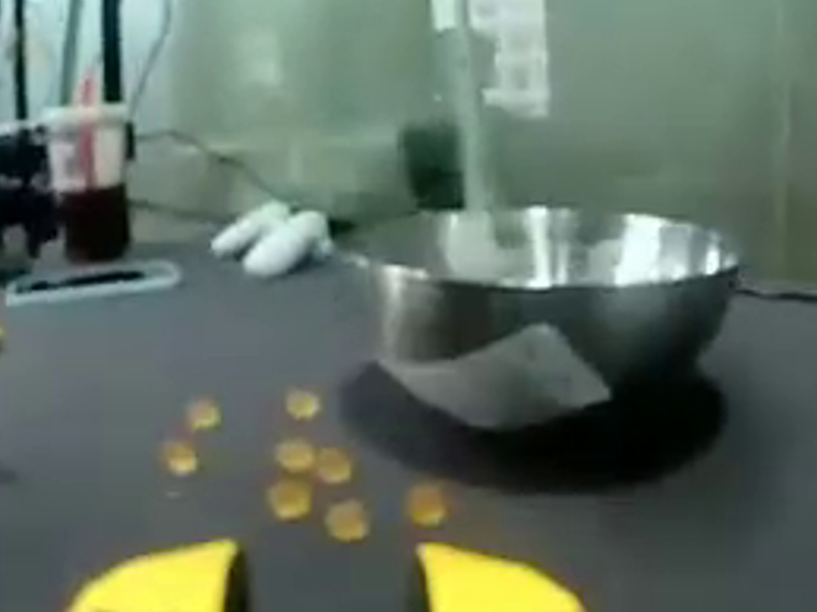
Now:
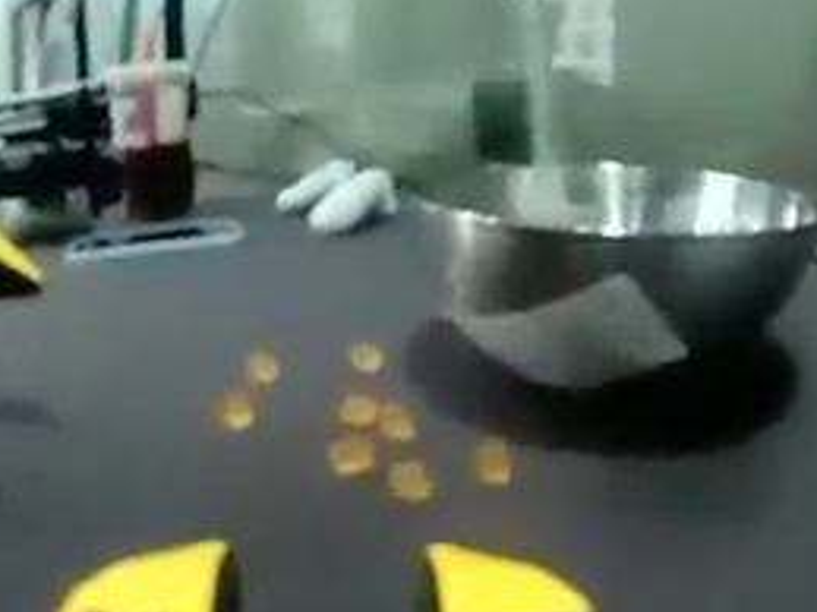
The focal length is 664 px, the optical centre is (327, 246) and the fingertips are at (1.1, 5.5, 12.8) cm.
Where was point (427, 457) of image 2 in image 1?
[363, 498]
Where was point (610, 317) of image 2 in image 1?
[535, 364]
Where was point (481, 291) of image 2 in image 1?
[411, 340]
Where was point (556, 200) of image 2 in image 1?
[485, 246]
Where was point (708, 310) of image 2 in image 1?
[629, 355]
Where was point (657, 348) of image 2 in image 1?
[581, 391]
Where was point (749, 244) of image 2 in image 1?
[669, 291]
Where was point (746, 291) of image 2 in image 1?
[667, 336]
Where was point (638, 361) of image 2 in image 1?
[563, 404]
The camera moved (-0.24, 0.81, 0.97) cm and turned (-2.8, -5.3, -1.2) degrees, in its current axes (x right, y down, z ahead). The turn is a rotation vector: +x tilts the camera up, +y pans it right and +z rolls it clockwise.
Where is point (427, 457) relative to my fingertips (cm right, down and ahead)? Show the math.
Same point in image 1: (363, 498)
Lens distortion: small
With the camera's turn undone = (363, 498) rotated by (2.8, 5.3, 1.2) degrees = (419, 465)
Parallax in x = 419 - 427 = -8 px, too small to triangulate
Depth: about 24.5 cm
Right of the camera: about 3.9 cm
Down from the camera: about 8.1 cm
Offset = (right, down, depth) - fingertips = (3.9, 8.1, 24.5) - (1.1, 5.5, 12.8) = (2.8, 2.6, 11.7) cm
Between the fingers? no
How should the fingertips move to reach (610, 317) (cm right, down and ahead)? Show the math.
Same point in image 1: (535, 364)
Lens distortion: too large to triangulate
Depth: about 21.5 cm
Right of the camera: about 9.8 cm
Down from the camera: about 2.5 cm
Offset = (right, down, depth) - fingertips = (9.8, 2.5, 21.5) - (1.1, 5.5, 12.8) = (8.7, -3.0, 8.7) cm
Between the fingers? no
